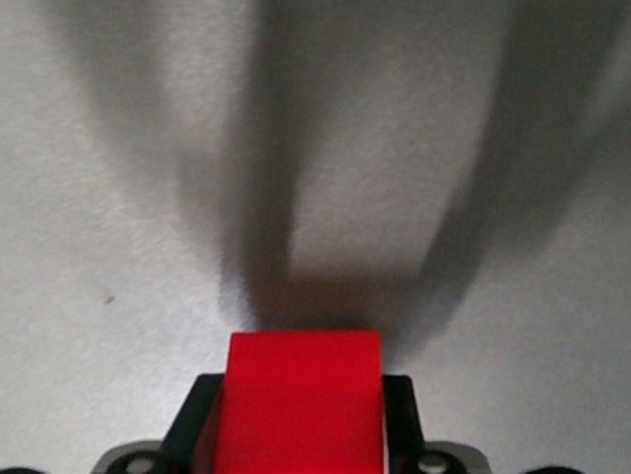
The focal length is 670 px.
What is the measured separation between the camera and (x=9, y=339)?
0.175 meters

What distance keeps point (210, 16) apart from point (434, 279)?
0.077m

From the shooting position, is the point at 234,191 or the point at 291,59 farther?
the point at 234,191

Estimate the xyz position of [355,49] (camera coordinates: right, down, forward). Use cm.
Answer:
(0.7, -3.2, 11.3)

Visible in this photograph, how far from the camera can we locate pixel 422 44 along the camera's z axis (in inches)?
4.35

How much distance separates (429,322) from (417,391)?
30mm

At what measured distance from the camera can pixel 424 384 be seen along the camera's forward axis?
18.1 cm

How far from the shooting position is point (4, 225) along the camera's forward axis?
0.478ft

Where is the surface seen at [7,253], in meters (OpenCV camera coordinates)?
(-0.069, 0.003, 0.152)

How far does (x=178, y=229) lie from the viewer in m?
0.144

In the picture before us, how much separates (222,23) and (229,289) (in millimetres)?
67

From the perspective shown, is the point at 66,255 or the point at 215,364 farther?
the point at 215,364

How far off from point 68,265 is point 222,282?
1.37 inches

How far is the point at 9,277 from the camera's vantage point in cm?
15.7

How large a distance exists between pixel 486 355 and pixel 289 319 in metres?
0.051

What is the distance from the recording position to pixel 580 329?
0.161m

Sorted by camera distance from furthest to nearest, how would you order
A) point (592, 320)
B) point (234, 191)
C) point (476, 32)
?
point (592, 320) → point (234, 191) → point (476, 32)

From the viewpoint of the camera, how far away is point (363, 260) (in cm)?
14.8

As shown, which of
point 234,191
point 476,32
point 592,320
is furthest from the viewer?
point 592,320

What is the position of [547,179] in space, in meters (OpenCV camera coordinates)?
(0.046, -0.011, 0.130)

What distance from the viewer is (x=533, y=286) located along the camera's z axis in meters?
0.151

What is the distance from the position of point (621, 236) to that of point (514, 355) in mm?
45
